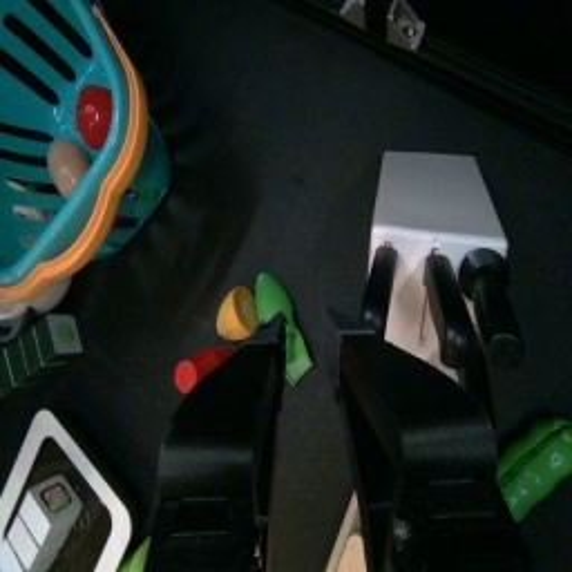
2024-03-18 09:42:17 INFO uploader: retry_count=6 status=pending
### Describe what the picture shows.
Two black gripper jaws reach over a dark surface with small colourful toy-like pieces, a teal basket with an orange rim, a white-rimmed tray and a white block holding black-handled tools.

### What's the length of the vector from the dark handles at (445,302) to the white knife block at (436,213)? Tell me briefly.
roughly 6.5 cm

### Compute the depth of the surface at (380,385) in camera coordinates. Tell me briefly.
It's roughly 8.6 cm from the lens.

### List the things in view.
teal basket, knife block with black handles, toy food pieces, white-rimmed tray, green objects, gripper jaws

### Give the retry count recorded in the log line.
6

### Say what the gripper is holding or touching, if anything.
nothing clearly held

